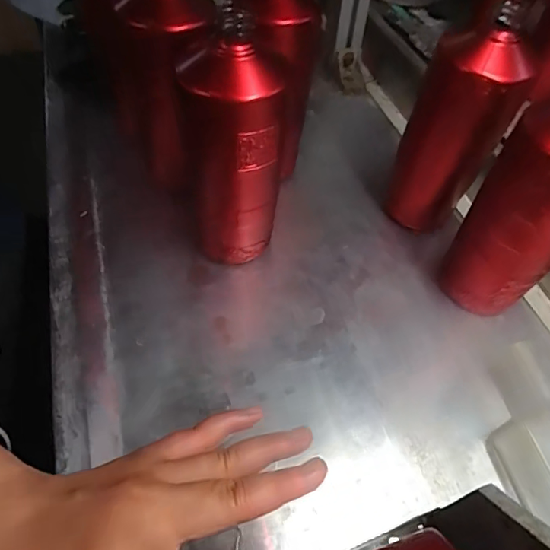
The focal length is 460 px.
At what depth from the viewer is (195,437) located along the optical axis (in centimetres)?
25.6

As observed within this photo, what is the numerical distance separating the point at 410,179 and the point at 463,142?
65 mm

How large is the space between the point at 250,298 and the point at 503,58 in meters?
0.29

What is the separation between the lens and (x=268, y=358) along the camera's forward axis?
0.38 metres

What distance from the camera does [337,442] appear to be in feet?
1.14

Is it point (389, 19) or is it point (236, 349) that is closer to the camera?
point (236, 349)

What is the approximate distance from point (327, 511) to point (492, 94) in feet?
1.11

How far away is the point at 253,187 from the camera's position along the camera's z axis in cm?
35.5

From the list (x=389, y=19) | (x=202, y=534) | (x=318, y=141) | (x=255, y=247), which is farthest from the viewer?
(x=389, y=19)

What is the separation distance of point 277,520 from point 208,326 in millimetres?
155

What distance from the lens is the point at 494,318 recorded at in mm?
422

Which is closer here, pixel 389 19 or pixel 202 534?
pixel 202 534

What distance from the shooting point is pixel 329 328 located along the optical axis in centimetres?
40.2

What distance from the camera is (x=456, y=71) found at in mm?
359

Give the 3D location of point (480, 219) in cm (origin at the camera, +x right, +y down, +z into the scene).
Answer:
(17.3, -4.7, 37.9)

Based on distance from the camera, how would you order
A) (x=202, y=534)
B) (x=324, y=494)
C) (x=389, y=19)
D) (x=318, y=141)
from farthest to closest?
(x=389, y=19)
(x=318, y=141)
(x=324, y=494)
(x=202, y=534)

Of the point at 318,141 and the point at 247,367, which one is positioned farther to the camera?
the point at 318,141

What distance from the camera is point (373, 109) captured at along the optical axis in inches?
24.35

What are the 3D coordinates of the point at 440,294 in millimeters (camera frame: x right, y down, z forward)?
(161, 18, 440)

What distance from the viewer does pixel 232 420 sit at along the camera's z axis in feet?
0.87

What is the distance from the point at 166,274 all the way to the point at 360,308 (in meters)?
0.18

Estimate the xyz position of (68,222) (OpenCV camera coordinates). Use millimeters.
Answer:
(-199, -51, 442)

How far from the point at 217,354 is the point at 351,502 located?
147 millimetres
